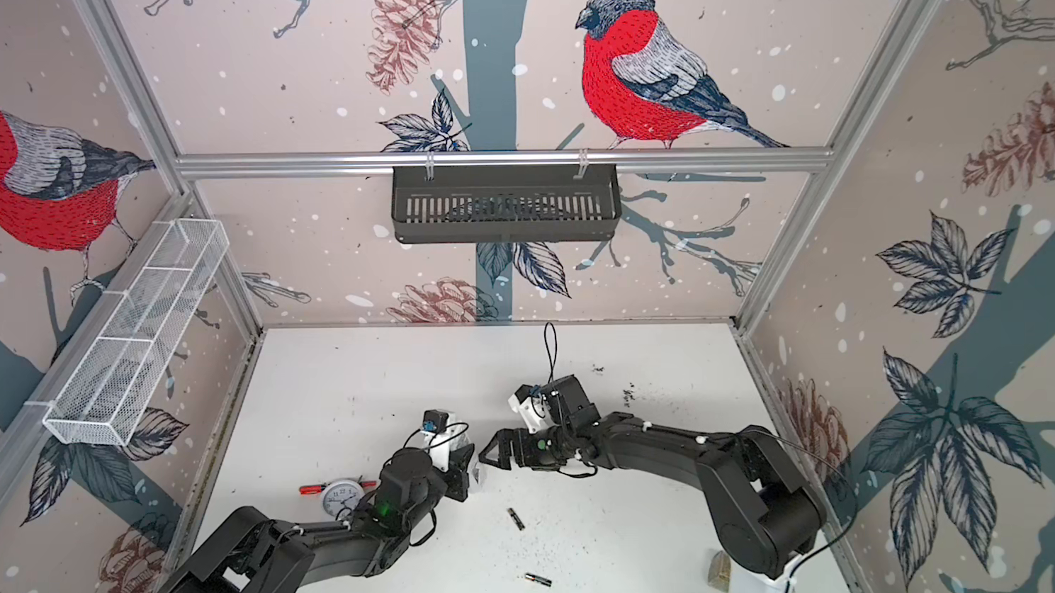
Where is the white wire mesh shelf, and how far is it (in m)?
(156, 310), 0.844 m
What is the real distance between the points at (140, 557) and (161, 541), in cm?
6.0
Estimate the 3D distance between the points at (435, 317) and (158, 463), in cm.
66.7
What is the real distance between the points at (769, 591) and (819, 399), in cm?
60.7
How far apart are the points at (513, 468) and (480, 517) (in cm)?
13.0
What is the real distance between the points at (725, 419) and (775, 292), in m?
0.34
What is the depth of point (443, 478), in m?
0.79
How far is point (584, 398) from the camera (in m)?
0.80
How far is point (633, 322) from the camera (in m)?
1.28
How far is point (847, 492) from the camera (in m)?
0.94
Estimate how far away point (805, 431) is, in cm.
105.6
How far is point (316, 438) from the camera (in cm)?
107.4
